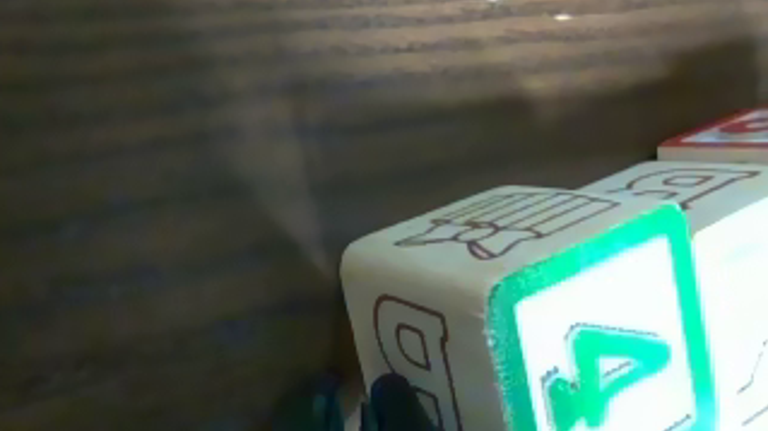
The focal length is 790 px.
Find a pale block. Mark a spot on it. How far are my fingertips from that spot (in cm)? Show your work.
Where the fingertips would meet: pixel (347, 416), depth: about 9.5 cm
Pale block: pixel (518, 294), depth: about 7.5 cm
Forward = object depth - fingertip depth = 7.5 - 9.5 = -2.0 cm
Right of the fingertips: about 1.7 cm
Down from the fingertips: about -1.9 cm
Distance = sqrt(forward^2 + right^2 + down^2) = sqrt((-2.0)^2 + 1.7^2 + (-1.9)^2) = 3.2 cm
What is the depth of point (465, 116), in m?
0.11
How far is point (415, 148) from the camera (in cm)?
10.5
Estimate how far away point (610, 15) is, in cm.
12.3
